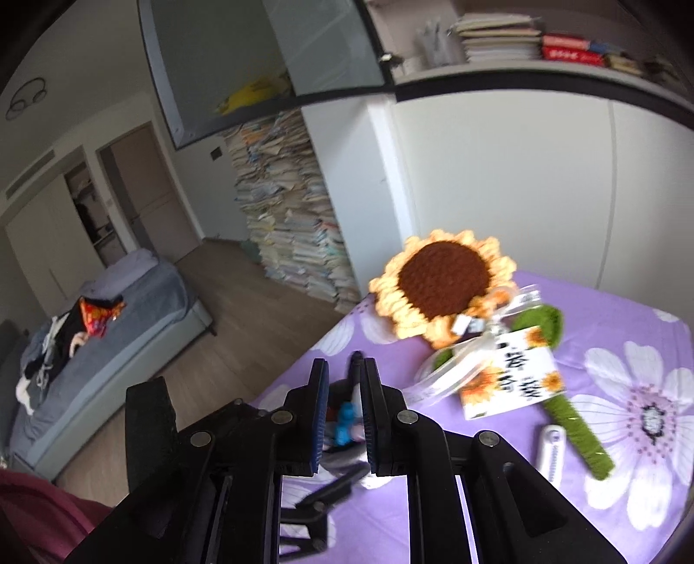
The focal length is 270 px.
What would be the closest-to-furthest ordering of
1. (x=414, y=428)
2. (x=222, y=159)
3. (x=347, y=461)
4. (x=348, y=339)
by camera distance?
(x=414, y=428) < (x=347, y=461) < (x=348, y=339) < (x=222, y=159)

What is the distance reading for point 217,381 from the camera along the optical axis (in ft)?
3.619

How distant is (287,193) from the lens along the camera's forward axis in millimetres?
1074

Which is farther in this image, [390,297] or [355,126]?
[355,126]

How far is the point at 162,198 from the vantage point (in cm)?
284.2

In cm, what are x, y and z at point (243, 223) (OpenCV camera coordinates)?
(-91.9, -66.8, 225.1)

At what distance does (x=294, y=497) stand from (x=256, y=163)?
4.113ft

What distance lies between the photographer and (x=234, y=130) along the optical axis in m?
1.029

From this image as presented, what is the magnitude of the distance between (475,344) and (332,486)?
0.598 ft

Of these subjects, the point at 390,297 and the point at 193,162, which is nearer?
the point at 390,297

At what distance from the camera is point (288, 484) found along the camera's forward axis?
0.222 meters

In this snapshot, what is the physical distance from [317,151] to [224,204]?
203.5 centimetres

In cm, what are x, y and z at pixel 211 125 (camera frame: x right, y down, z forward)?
(-19.5, -25.1, 29.6)

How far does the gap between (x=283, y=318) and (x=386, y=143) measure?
102.1 centimetres

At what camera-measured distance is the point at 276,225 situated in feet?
4.293

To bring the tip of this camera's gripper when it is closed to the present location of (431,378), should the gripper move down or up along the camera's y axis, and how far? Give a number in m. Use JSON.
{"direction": "down", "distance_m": 0.040}

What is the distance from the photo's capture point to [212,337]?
55.10 inches

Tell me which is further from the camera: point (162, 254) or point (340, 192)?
point (162, 254)

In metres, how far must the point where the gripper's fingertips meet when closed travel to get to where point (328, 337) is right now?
0.265

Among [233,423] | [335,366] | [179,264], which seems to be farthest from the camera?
[179,264]

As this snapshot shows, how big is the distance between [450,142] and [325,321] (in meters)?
0.948

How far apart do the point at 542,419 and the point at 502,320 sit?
0.124 metres

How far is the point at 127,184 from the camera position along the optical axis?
2.387 meters

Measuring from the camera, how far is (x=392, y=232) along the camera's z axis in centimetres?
70.4

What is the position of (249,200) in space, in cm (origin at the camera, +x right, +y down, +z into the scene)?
(-51.6, -52.0, 131.9)

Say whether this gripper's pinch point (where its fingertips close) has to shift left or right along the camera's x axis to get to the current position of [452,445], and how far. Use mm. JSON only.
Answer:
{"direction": "right", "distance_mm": 30}

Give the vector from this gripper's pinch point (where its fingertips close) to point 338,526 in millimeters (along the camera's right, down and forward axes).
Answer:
(-7, 172, 48)
